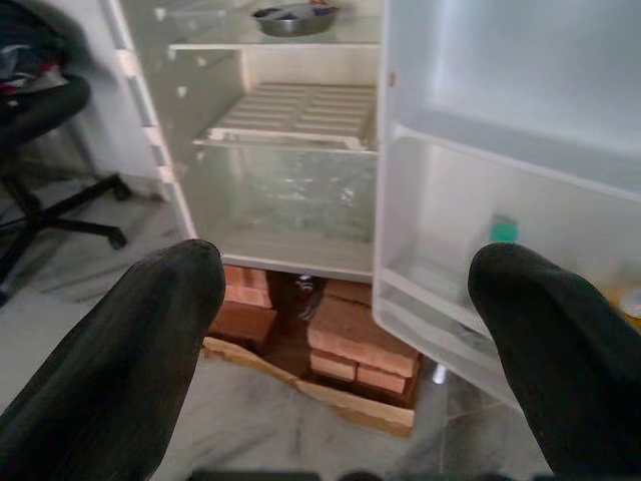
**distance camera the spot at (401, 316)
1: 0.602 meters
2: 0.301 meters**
1

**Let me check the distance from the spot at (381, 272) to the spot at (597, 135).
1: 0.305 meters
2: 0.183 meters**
1

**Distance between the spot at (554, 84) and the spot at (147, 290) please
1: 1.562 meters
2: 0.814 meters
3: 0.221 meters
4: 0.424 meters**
4

